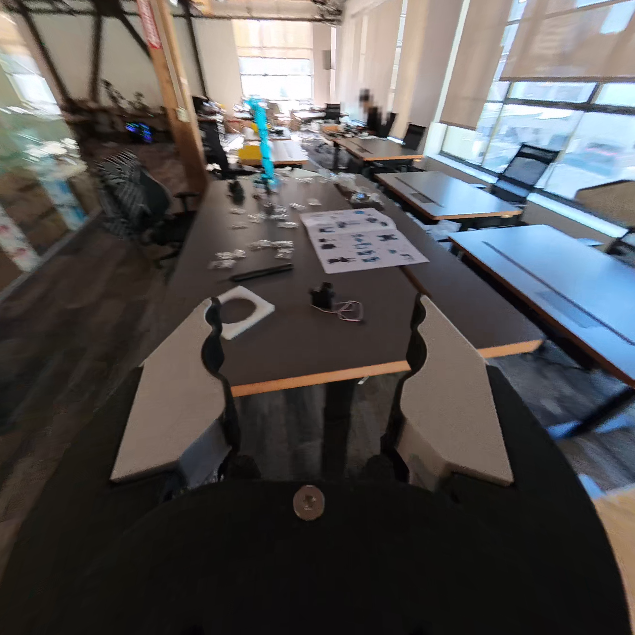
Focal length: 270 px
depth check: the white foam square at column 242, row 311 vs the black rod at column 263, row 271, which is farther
The black rod

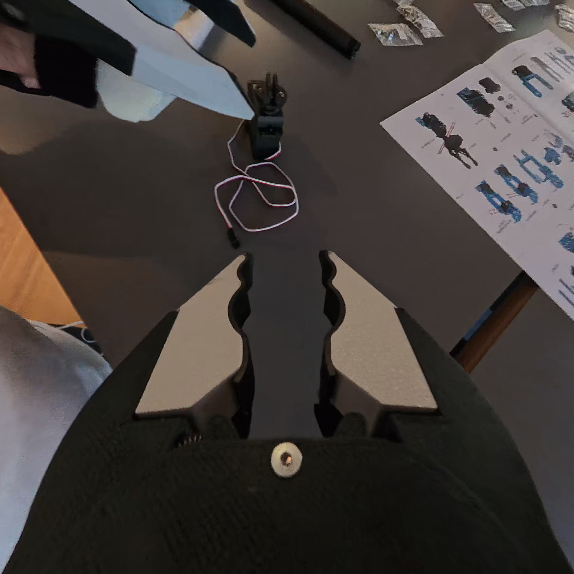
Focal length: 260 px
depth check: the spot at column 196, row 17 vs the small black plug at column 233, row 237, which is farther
The spot at column 196, row 17

